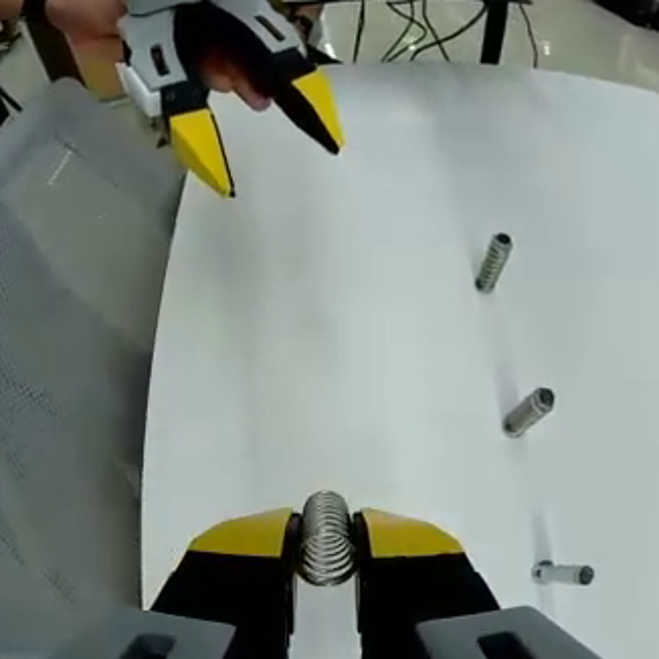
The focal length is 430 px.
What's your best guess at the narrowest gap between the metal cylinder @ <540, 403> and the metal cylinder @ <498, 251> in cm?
9.8
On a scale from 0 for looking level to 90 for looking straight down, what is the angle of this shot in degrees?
61
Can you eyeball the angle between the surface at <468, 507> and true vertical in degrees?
90
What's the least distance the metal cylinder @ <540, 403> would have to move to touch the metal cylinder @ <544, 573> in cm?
8.5
